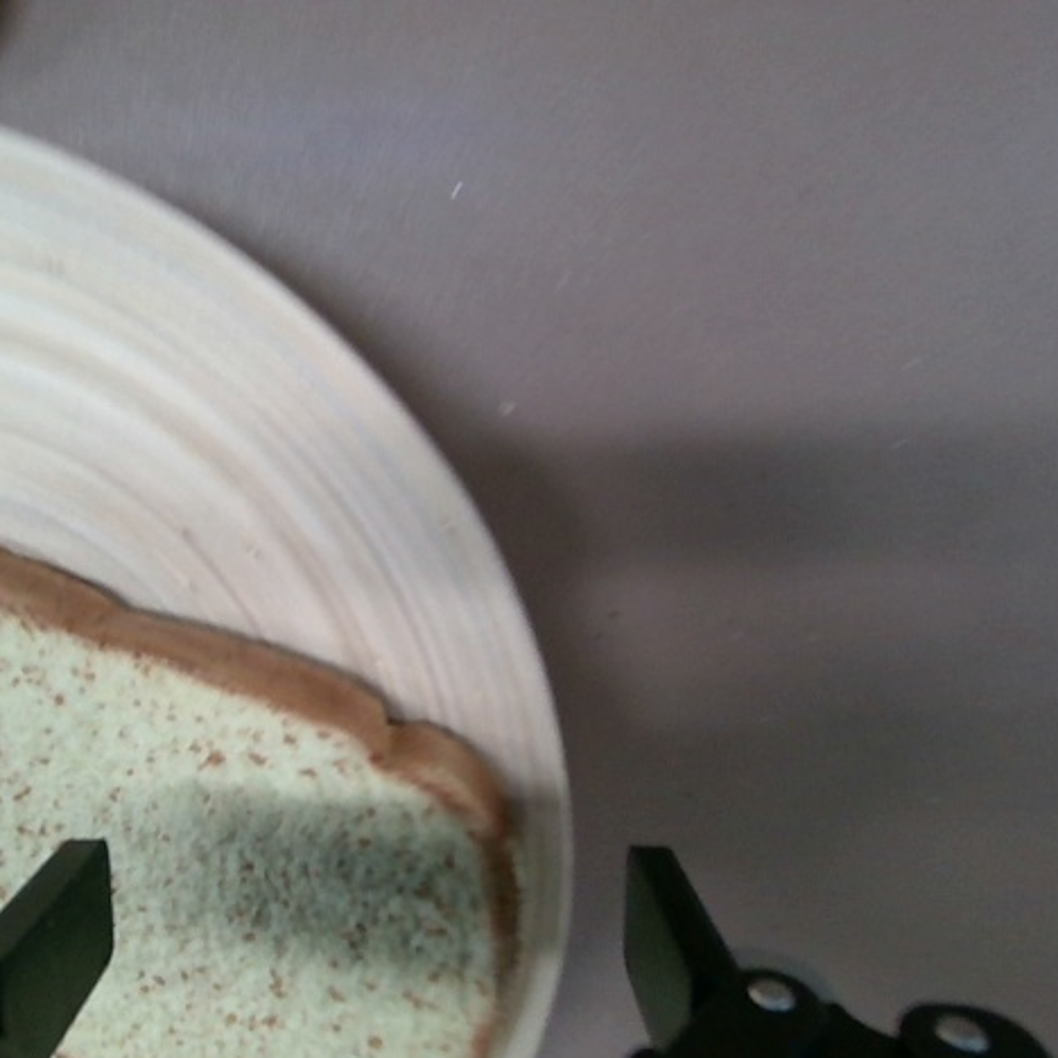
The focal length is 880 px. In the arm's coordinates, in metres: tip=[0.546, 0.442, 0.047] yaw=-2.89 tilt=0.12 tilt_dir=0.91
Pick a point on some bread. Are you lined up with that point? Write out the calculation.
Bread: pixel (315, 848)
Spot straight below the gripper: (379, 849)
Error right in the picture ≈ -0.014 m
Error up in the picture ≈ -0.002 m
Picture right, in the arm's axes = (cos(yaw), sin(yaw)) = (cos(-2.89), sin(-2.89)) = (-0.969, -0.249)
Picture up, in the arm's axes = (-sin(yaw), cos(yaw)) = (0.249, -0.969)
Move = error right * picture right + error up * picture up = -0.014 * (-0.969, -0.249) + (-0.002) * (0.249, -0.969) = (0.013, 0.005) m
Goal = tip + move = (0.546, 0.442) + (0.013, 0.005) = (0.559, 0.447) m
Length of the move = sqrt(0.013^2 + 0.005^2) = 0.014 m
Lined up (within 0.02 m)? 0.014 < 0.02, so yes
